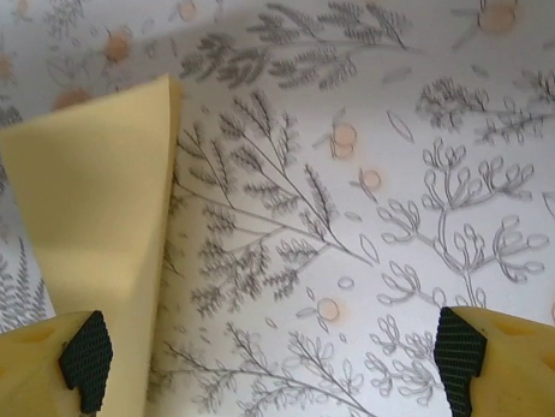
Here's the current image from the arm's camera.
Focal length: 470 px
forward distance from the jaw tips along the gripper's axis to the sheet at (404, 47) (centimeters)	10.2
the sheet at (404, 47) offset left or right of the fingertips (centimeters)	5.0 right
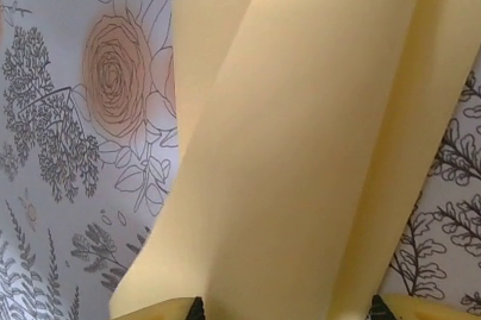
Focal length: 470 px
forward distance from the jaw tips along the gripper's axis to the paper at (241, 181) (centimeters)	1.4
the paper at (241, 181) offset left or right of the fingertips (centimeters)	1.0 left
